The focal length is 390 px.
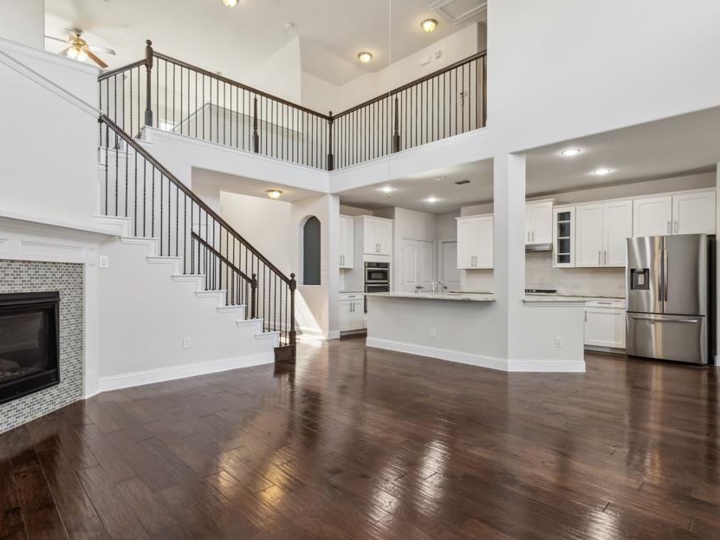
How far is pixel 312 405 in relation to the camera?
3.56m

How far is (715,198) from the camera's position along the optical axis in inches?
212

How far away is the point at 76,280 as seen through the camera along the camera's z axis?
367 centimetres

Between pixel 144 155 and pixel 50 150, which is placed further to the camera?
pixel 144 155

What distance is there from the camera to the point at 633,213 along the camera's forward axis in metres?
6.06

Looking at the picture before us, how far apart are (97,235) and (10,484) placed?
228 cm

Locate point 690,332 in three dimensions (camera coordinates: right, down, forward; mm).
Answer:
(4562, 860, 5281)

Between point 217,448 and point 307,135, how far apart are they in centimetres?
670

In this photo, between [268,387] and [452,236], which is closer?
[268,387]

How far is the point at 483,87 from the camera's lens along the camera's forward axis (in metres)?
6.17

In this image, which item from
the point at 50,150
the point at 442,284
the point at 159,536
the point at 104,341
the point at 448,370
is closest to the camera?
the point at 159,536

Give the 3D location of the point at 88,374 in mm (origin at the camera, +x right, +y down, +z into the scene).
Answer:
(-2617, 1014, 3793)

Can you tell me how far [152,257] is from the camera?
429 centimetres

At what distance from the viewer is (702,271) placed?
17.0ft

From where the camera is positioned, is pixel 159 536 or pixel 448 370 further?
pixel 448 370

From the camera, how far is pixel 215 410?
3.41m

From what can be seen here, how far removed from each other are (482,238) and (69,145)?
6550 mm

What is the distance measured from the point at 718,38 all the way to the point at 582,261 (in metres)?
3.66

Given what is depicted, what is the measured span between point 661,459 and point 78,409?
14.8 feet

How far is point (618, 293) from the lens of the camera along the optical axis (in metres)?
6.47

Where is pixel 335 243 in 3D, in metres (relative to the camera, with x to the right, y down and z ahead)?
(-0.46, -0.52, 7.55)

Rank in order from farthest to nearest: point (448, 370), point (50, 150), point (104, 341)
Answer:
point (448, 370)
point (104, 341)
point (50, 150)

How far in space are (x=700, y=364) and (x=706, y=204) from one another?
224 centimetres
